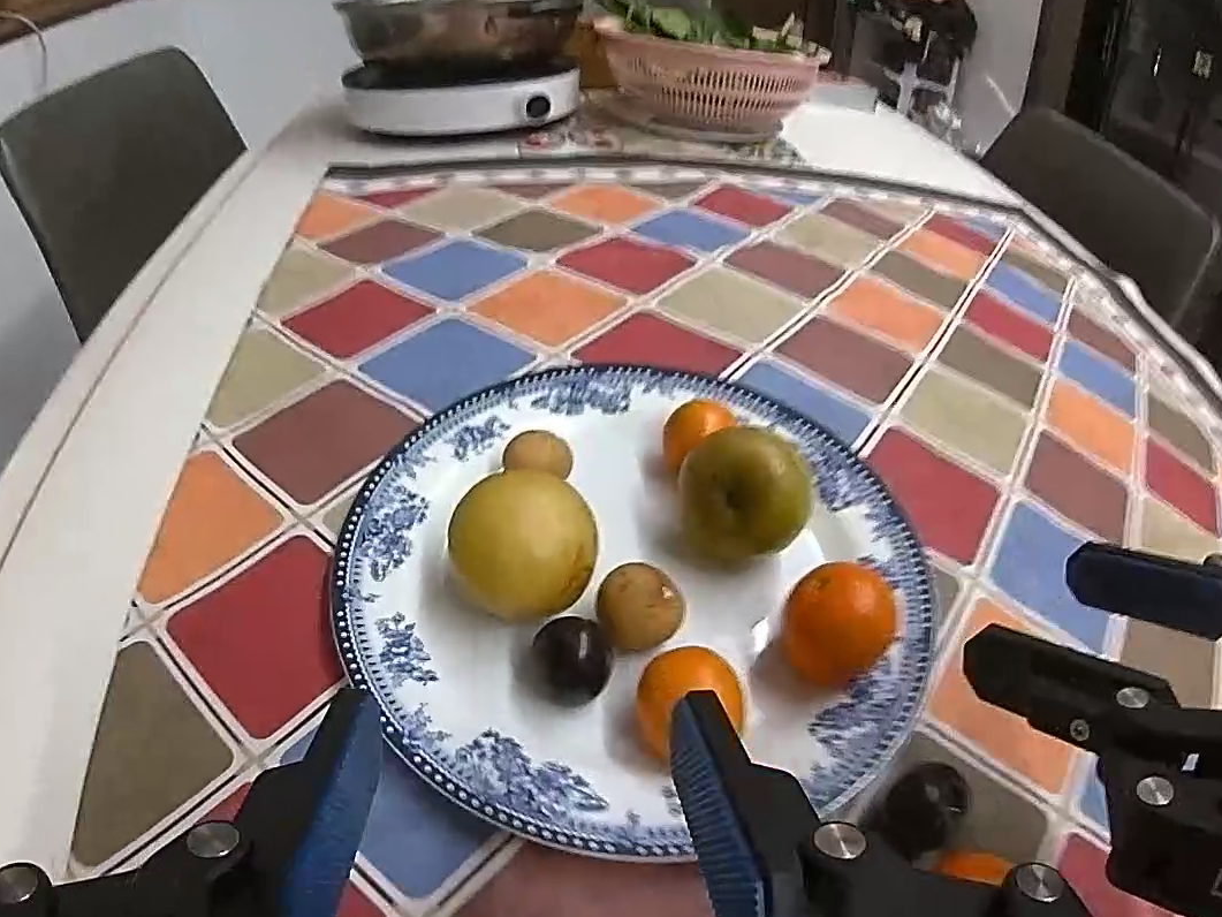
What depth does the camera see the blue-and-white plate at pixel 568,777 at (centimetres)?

19.4 centimetres

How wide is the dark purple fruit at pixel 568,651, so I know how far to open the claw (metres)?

0.023 metres

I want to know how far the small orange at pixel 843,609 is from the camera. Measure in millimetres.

200 millimetres

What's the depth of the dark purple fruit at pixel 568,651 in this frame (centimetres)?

20.6 centimetres

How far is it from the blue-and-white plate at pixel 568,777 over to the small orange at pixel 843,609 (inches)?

3.8 inches

